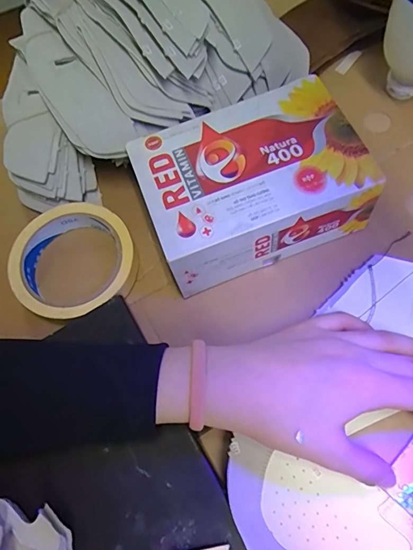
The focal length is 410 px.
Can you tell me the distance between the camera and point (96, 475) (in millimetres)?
262

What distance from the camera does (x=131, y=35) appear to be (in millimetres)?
301

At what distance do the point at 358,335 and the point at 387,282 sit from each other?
0.06m

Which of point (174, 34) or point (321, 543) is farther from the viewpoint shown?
point (174, 34)

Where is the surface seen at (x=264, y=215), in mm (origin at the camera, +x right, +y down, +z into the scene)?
(39, -40, 273)

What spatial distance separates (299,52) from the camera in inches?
14.70

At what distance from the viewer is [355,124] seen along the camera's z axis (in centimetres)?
37.4

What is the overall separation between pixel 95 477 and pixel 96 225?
0.19m

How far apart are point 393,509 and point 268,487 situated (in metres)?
0.08

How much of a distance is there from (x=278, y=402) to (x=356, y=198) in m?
0.15

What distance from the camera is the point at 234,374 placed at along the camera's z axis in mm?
236

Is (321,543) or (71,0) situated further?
(71,0)

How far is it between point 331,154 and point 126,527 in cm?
27.5

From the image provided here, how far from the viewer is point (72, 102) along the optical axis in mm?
331

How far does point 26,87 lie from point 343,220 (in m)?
0.30

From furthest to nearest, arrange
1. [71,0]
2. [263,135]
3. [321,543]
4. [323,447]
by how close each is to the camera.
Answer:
[71,0] > [263,135] > [321,543] > [323,447]

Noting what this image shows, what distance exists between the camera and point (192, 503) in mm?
252

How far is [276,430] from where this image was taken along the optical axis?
0.23 m

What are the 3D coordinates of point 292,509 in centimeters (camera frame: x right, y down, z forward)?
(5.5, 15.0, 26.3)

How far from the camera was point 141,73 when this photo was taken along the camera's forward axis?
0.31 m

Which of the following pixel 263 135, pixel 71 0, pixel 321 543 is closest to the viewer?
pixel 321 543

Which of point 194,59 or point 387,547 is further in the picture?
point 194,59

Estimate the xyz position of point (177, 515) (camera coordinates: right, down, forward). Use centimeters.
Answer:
(-1.8, 14.7, 25.0)
